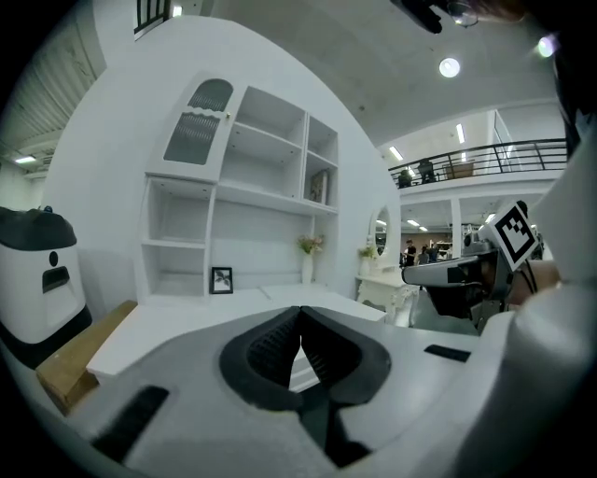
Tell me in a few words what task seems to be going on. Unclear; the gripper is facing a desk, holding nothing.
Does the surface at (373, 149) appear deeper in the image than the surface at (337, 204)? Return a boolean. true
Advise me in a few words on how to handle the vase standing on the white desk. Grip gently and keep it upright.
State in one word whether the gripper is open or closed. Closed
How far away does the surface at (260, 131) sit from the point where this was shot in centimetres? 59.5 centimeters
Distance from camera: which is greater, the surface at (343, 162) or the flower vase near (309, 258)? the surface at (343, 162)
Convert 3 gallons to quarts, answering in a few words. 12 quarts
